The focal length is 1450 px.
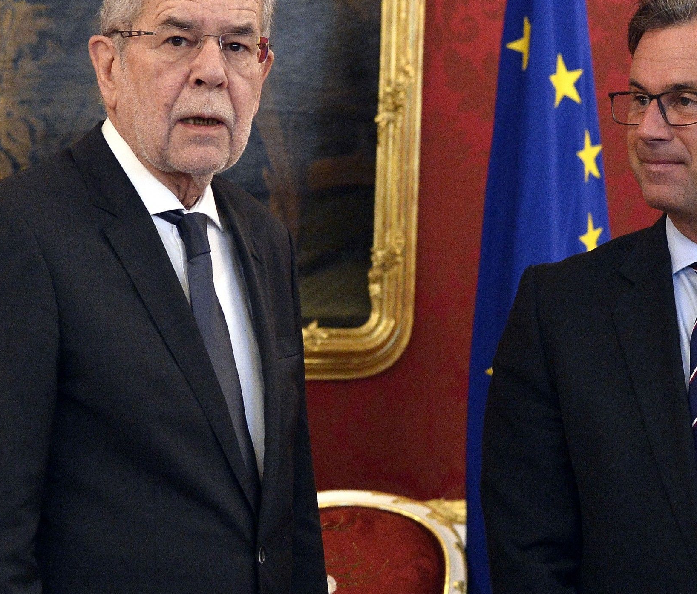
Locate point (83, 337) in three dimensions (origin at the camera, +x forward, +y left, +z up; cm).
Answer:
(145, 26, -4)

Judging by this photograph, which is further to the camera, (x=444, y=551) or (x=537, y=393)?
(x=444, y=551)

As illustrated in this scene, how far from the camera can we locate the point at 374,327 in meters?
3.68

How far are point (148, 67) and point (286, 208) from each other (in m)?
2.06

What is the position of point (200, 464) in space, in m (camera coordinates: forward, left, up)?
(1.47, 0.15, -0.17)

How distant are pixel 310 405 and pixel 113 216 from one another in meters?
2.13

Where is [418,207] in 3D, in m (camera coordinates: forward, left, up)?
(3.75, -0.18, 0.23)

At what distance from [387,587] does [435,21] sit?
1.44 m

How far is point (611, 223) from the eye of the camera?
3.93 m

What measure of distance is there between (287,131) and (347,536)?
3.31ft

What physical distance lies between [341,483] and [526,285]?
200 cm

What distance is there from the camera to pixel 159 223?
5.22 ft

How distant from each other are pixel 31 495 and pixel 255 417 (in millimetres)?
281

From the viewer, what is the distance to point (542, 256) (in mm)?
3382

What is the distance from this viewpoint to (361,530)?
353 centimetres

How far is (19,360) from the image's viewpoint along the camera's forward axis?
55.1 inches

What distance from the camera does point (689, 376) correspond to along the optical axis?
1.65 metres

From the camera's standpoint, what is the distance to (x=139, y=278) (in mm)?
1499

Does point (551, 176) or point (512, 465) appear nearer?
point (512, 465)

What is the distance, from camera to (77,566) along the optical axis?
4.75ft
